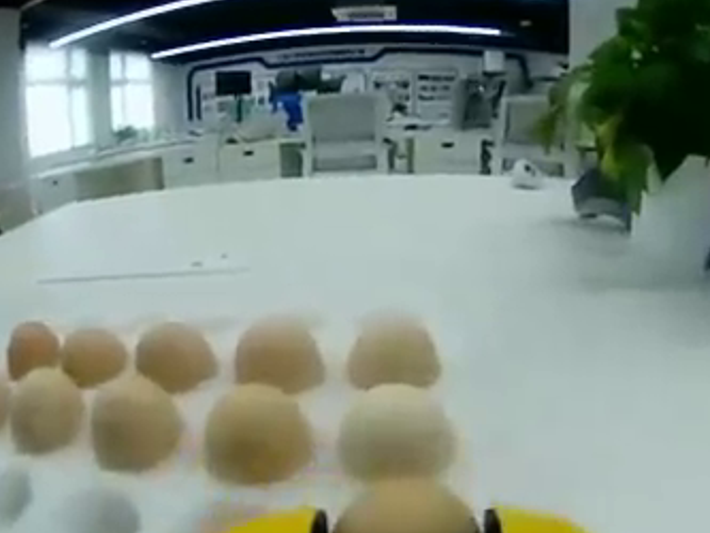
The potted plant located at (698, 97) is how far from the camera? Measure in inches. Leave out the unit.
11.5
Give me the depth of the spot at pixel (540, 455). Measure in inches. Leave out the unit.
6.8
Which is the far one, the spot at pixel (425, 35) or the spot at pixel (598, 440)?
spot at pixel (425, 35)
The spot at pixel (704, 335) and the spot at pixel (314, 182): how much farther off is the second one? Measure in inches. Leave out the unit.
27.8
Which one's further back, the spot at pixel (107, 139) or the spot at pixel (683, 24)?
spot at pixel (107, 139)
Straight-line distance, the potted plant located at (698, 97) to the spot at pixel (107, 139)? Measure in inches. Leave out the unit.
260.8
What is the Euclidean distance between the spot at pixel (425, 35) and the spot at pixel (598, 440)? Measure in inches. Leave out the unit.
265.9
